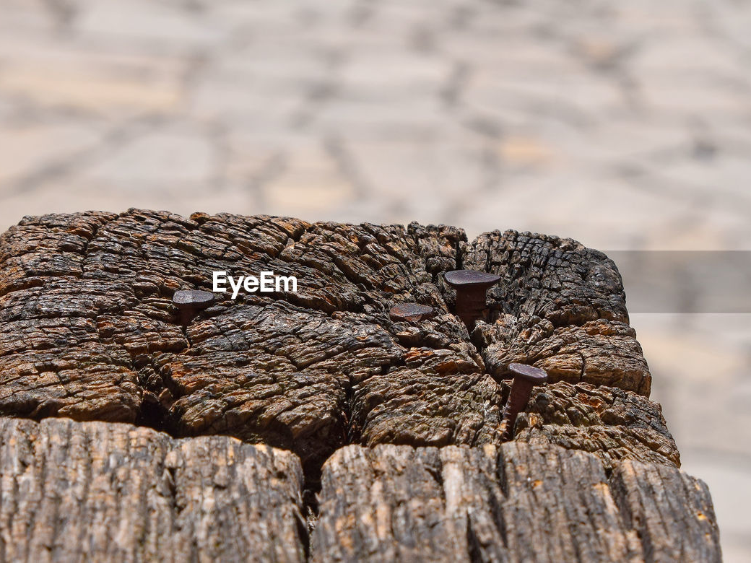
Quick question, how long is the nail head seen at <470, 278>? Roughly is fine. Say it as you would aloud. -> One centimetre.
